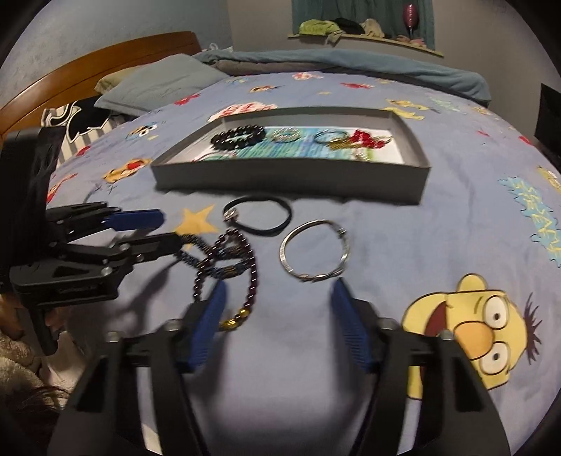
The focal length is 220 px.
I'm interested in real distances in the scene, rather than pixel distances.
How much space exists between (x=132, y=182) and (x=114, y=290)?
0.769ft

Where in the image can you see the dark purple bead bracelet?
[251,277]

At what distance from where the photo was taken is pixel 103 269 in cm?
9.2

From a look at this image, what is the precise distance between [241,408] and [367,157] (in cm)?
25.6

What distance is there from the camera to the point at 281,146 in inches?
10.85

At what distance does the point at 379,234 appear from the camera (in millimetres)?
141

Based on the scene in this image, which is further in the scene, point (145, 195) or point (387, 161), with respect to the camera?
point (145, 195)

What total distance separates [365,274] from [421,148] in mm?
131

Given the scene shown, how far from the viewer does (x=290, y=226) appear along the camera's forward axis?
165 mm

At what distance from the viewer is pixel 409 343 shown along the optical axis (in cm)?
6.0

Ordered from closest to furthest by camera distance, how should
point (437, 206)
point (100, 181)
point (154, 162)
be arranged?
point (437, 206)
point (154, 162)
point (100, 181)

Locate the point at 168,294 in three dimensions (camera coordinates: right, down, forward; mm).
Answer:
(-84, 49, 145)

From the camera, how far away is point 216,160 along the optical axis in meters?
0.19

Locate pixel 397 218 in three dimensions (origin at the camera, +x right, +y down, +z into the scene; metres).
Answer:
(0.091, -0.009, 0.147)

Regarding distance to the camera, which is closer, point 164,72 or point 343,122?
point 343,122

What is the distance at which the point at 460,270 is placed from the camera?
0.351 ft

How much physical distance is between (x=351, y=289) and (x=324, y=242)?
4.0cm

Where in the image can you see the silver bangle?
(314, 249)

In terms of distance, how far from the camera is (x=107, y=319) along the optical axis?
13.1cm
